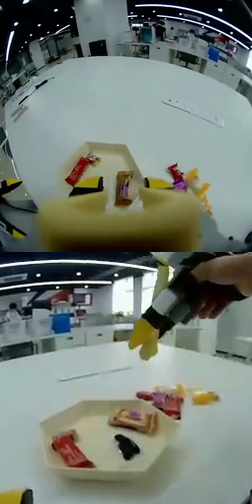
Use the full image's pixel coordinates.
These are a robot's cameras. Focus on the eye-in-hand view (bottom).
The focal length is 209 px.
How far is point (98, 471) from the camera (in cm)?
22.5
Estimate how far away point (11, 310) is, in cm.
457.9
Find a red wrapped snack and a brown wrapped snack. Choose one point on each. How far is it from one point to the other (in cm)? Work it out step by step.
Red wrapped snack: at (71, 450), depth ≈ 26.6 cm
Brown wrapped snack: at (133, 420), depth ≈ 34.5 cm
Gap in the image plane ≈ 8.9 cm
Depth gap = 34.5 - 26.6 = 7.9 cm
Distance = √(gap in the image plane² + depth gap²) = √(8.9² + 7.9²) = 11.9 cm
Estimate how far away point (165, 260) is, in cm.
22.2
